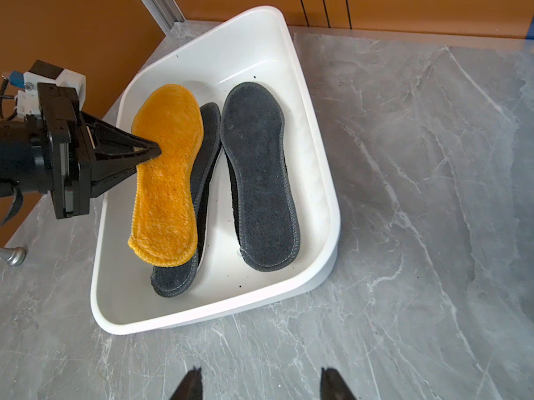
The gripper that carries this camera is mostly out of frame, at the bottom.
gripper advance to level with the orange-yellow insole seen at (164,236) = 177 mm.
gripper advance to level with the dark grey insole seen at (253,119) = 325 mm.
sideways offset of the orange-yellow insole seen at (164,236) from fingertips = Left 91 mm.
